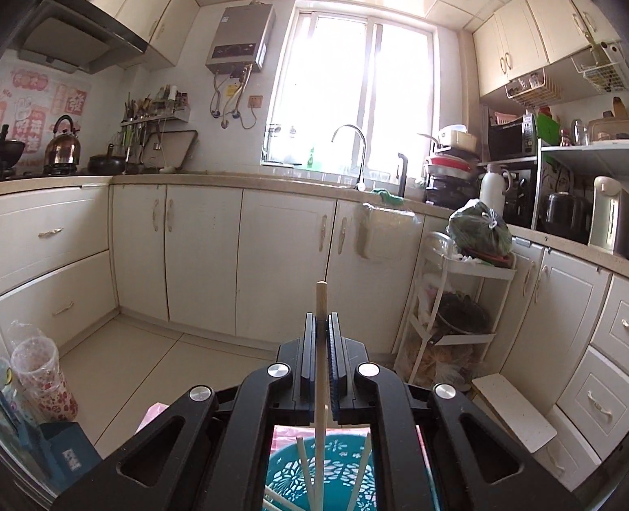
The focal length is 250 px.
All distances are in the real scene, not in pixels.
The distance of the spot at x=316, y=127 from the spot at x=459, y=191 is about 37.0 inches.
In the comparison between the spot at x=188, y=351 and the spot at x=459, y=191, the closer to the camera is the spot at x=188, y=351.
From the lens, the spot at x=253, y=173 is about 56.3 inches away.
